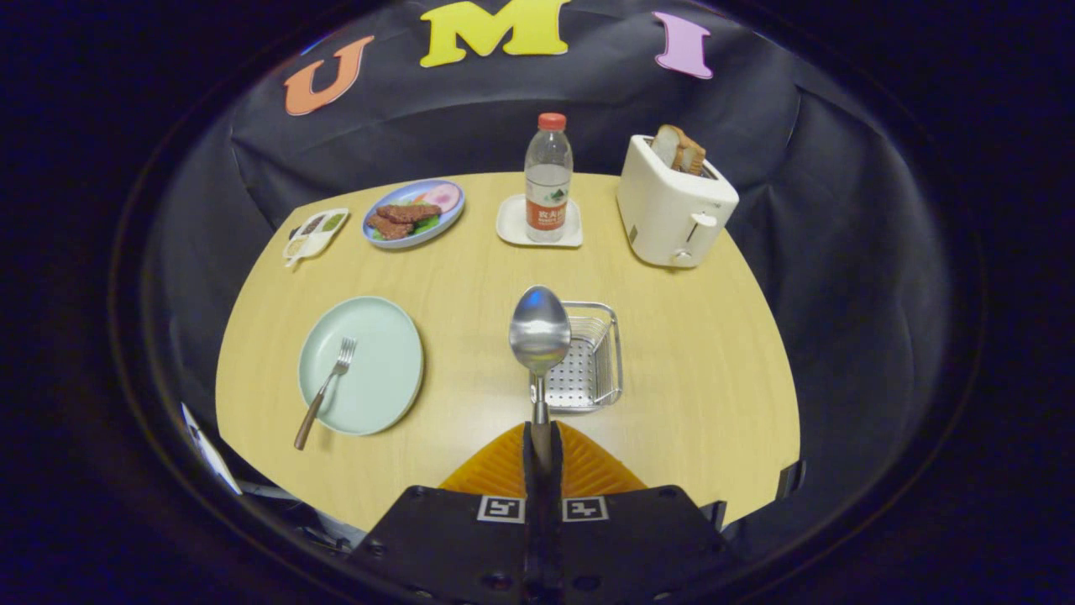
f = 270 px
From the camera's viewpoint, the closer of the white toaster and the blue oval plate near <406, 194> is the white toaster.
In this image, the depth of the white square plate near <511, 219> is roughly seventeen inches.
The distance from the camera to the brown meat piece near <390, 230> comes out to fifteen inches.
